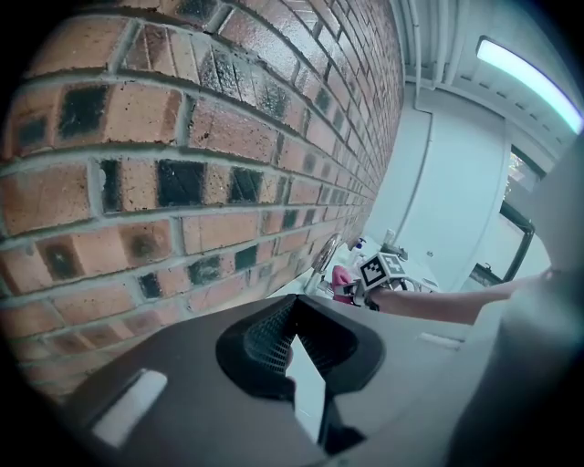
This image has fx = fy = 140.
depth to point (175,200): 4.3 in
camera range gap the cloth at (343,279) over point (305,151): 7.4 in
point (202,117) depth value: 3.6 in
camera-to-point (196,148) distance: 4.1 in
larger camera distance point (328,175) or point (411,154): point (411,154)
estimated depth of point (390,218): 52.8 in
